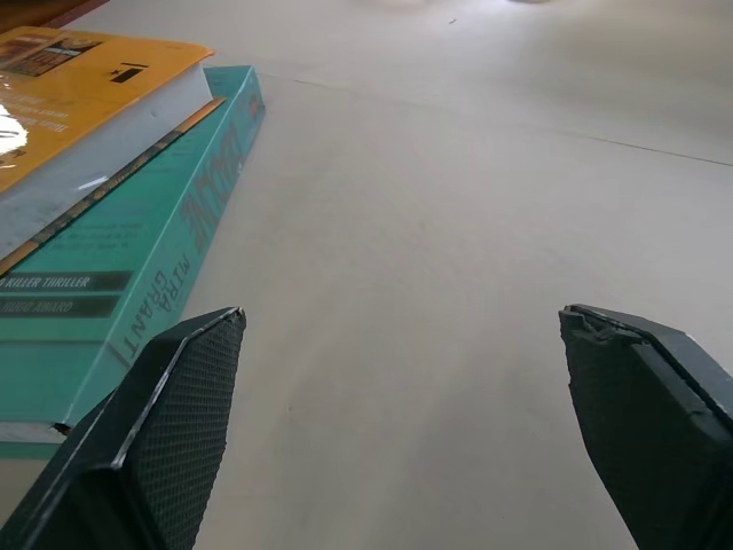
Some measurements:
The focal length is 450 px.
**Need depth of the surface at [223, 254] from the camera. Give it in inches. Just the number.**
8.1

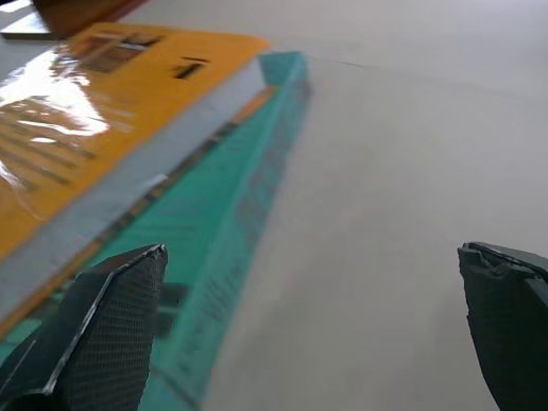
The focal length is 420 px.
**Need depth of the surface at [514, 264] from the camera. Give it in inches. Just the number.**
3.1

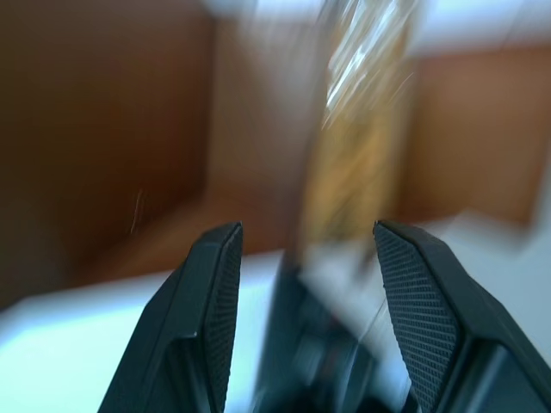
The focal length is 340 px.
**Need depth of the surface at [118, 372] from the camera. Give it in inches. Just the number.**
2.4

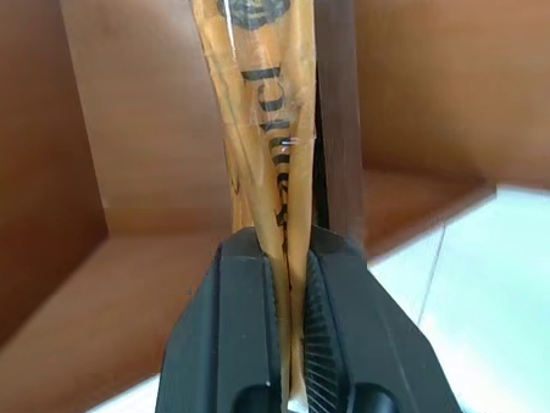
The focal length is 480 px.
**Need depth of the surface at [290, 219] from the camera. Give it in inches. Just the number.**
3.2

